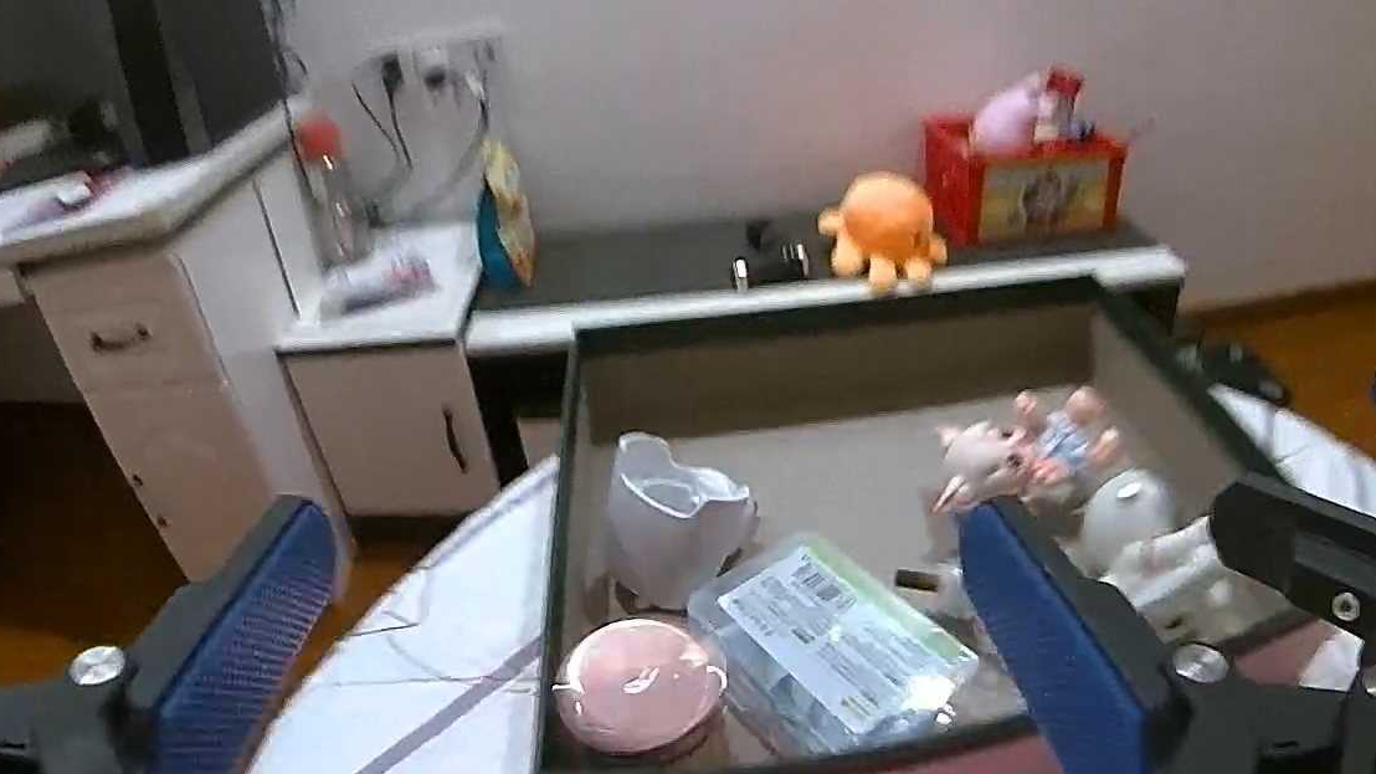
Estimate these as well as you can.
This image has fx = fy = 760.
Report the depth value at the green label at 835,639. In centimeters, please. Maybe 21.9 centimeters.
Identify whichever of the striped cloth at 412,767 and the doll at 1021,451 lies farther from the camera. The doll is the farther one.
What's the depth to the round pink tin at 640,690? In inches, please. It's about 7.5 inches away.
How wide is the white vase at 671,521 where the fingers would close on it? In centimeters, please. About 5.0 centimeters.
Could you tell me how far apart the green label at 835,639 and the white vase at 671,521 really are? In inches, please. ~2.8 inches
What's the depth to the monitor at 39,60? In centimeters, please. About 104.2 centimeters.
